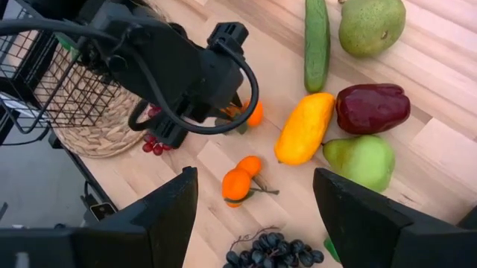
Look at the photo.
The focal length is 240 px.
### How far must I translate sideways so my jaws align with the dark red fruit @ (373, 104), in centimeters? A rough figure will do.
Best guess: 16 cm to the right.

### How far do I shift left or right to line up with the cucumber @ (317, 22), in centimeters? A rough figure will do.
Probably 11 cm to the right.

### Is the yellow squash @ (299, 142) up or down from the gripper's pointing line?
Move down.

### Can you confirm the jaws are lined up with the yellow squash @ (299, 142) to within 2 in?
No.

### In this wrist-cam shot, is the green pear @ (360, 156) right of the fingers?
Yes.

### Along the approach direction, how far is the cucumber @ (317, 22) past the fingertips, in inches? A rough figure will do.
The cucumber @ (317, 22) is 12 in ahead.

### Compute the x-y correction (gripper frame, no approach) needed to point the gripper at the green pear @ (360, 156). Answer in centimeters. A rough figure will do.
Shift 14 cm to the right and 7 cm down.

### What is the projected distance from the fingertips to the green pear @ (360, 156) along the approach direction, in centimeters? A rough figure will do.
17 cm ahead.

